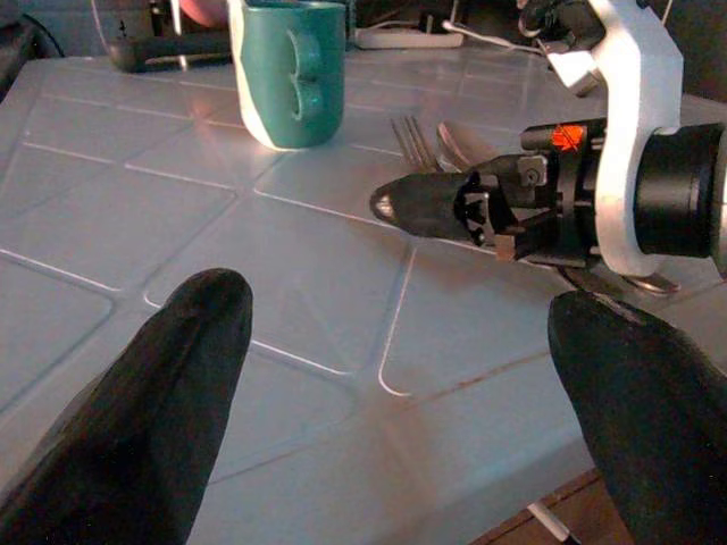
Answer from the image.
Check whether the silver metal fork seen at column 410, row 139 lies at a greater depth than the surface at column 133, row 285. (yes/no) Yes.
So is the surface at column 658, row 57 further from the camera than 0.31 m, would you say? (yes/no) No.
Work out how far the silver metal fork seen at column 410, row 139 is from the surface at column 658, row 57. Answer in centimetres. 22.3
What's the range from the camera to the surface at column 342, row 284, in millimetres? 215
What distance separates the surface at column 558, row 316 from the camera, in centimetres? 9.7
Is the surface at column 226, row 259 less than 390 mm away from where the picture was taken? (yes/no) Yes.
